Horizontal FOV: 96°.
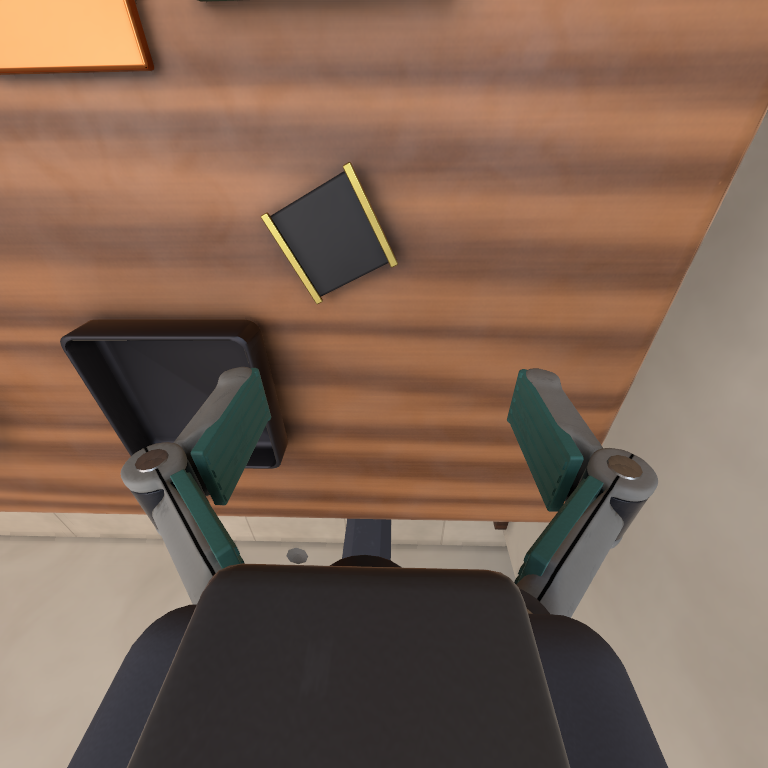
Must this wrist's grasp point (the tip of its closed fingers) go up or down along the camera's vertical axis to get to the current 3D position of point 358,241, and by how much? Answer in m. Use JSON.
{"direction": "up", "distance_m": 0.089}

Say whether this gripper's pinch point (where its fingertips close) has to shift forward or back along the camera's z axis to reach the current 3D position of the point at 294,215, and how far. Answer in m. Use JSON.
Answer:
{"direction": "forward", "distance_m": 0.065}

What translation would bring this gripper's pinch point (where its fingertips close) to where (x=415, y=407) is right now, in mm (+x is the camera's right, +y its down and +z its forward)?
(25, 16, 158)

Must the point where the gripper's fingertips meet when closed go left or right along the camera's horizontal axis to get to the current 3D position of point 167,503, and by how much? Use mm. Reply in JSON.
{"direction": "left", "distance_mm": 56}

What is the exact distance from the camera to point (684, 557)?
1.952ft

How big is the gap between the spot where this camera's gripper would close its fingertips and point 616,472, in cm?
7.8

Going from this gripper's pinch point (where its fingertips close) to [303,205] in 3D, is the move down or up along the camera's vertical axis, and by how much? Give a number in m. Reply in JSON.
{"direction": "up", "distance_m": 0.105}

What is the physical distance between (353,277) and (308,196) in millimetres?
51

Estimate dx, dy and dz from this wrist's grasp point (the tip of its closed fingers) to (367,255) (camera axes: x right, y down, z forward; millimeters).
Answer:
(-12, -82, 76)

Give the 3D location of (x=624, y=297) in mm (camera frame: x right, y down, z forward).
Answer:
(162, -58, 233)

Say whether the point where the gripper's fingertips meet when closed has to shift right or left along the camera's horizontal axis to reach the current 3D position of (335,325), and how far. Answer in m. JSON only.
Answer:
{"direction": "left", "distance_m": 0.037}

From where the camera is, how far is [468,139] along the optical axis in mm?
186

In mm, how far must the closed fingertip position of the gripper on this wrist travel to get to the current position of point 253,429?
52

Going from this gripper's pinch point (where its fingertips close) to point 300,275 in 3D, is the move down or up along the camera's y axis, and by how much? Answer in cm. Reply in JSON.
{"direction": "up", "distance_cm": 7.2}

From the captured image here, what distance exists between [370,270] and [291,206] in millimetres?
57

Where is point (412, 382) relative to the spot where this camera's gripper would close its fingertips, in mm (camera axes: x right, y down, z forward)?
(22, -5, 143)

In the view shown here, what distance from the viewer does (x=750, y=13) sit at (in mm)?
156

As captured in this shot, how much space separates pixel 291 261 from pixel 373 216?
57 mm

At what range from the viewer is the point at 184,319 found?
250mm

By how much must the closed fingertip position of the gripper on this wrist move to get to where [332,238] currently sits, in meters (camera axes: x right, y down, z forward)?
(-0.032, -0.091, 0.071)
